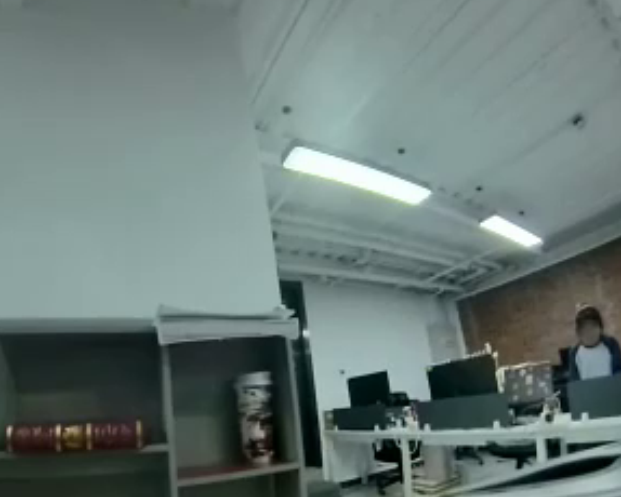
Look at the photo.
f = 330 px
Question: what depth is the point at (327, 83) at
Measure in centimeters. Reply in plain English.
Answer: The camera is separated from the point at (327, 83) by 200.1 cm.

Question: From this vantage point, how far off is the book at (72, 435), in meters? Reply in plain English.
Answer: The book at (72, 435) sits 0.328 m from the camera.

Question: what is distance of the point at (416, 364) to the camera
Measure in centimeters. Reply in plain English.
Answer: In camera coordinates, the point at (416, 364) has a depth of 428.4 cm.

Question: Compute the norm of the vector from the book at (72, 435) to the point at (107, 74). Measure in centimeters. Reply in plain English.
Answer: The estimated distance from the point at (107, 74) to the book at (72, 435) is 108.4 cm.

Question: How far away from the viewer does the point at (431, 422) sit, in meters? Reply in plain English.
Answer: The distance between the lens and the point at (431, 422) is 2.419 m.

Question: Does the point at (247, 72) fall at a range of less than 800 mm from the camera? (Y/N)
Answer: N

